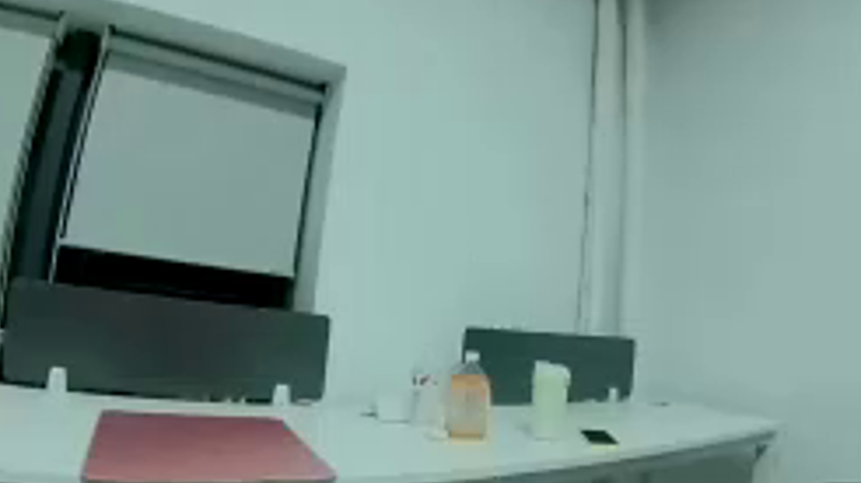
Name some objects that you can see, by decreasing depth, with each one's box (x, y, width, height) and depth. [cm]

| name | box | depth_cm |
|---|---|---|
| dark desk divider panel | [462, 326, 172, 80] | 189.8 |
| white window blind | [63, 35, 259, 241] | 141.9 |
| clear plastic bottle | [444, 350, 46, 91] | 115.6 |
| dark desk divider panel | [4, 280, 325, 122] | 106.7 |

